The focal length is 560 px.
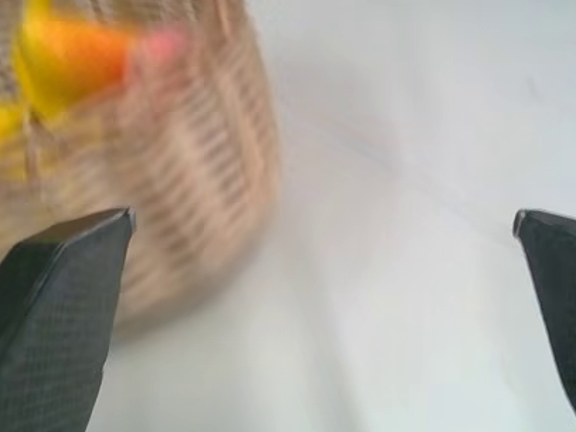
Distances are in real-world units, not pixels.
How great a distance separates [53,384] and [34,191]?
0.410ft

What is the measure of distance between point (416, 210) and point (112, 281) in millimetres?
218

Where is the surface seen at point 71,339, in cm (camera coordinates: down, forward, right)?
(1.6, 7.5, -2.9)

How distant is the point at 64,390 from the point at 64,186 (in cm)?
12.1

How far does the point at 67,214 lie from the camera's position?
0.185m

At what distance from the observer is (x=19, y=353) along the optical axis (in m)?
0.062

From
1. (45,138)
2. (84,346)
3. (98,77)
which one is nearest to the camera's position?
(84,346)

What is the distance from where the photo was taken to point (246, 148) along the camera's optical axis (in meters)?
0.230

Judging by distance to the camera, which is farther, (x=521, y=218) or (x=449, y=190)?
(x=449, y=190)

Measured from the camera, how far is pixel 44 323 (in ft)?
0.222

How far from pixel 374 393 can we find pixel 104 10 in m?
0.258

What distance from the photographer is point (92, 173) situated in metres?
0.183

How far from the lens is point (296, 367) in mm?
240

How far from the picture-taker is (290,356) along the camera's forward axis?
24.4cm

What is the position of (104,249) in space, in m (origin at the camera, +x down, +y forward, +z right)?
(0.005, 0.088, -0.029)

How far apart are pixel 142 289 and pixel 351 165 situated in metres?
0.138

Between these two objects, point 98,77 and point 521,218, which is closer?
point 521,218

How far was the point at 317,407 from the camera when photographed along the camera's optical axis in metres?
0.228

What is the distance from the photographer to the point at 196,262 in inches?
9.04

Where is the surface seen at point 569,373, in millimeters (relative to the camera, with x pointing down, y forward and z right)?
(24, 87, 43)

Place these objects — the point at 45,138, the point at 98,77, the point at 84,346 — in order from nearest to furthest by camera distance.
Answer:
1. the point at 84,346
2. the point at 45,138
3. the point at 98,77

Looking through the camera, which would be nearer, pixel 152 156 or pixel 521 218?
pixel 521 218
